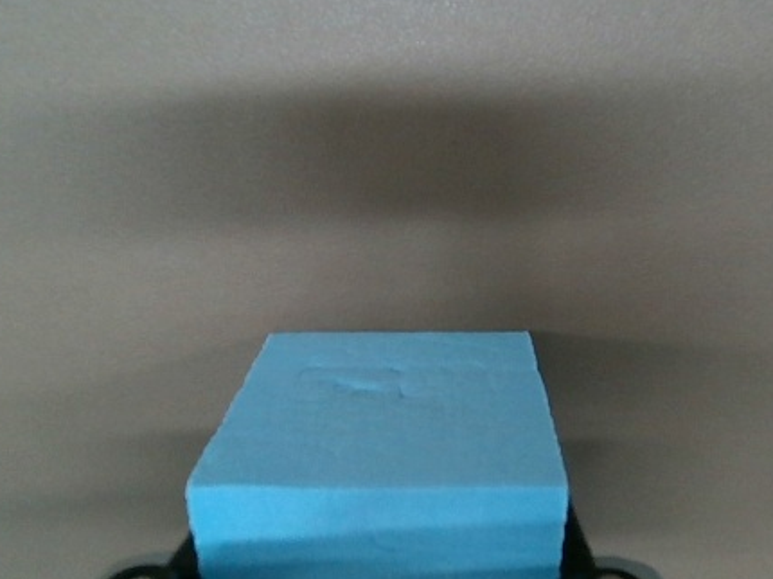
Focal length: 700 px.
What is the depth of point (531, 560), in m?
0.117
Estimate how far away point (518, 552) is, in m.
0.117
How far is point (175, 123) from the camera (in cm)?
14.9
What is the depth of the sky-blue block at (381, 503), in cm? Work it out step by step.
Actual span ~ 6.2 cm
Endpoints: (187, 503), (567, 503)
Span in pixels = 567 - 187 = 380 px
Distance = focal length * actual span / span in pixels = 700 * 6.2 / 380 = 11.4 cm
